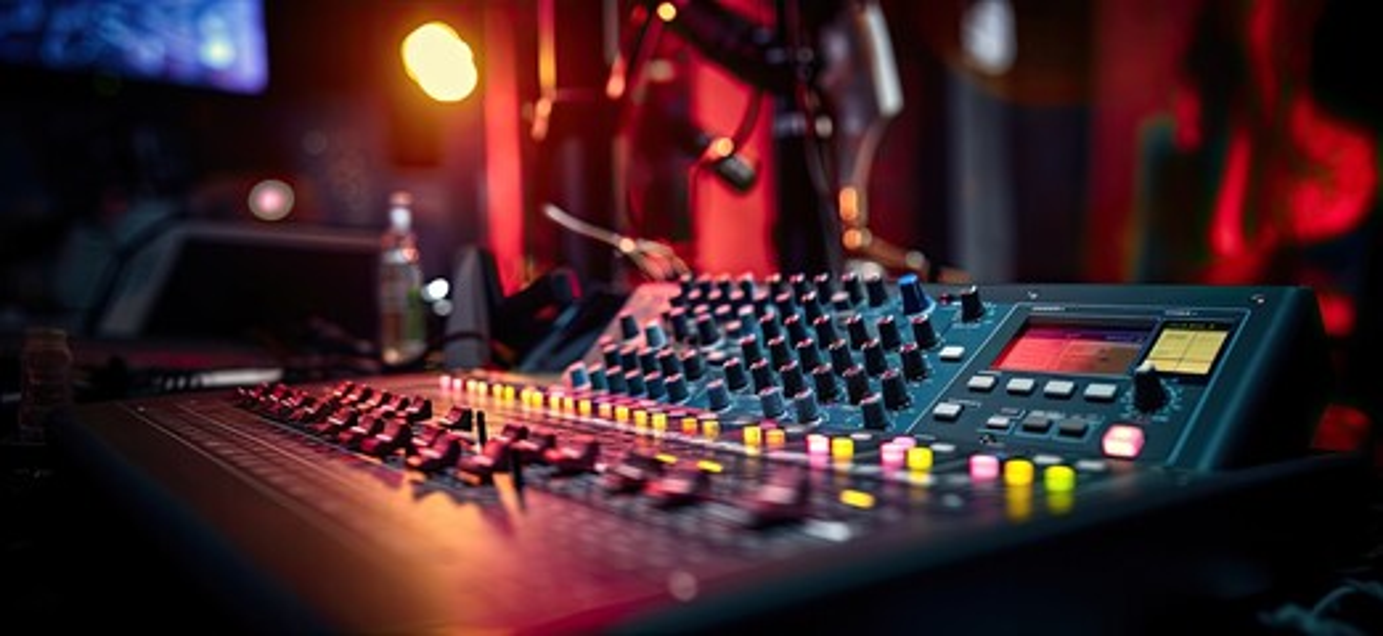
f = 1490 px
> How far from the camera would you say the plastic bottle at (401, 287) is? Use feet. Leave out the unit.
6.2
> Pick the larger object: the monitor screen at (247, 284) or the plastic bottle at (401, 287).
monitor screen
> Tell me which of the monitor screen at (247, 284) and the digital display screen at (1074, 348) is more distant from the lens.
monitor screen
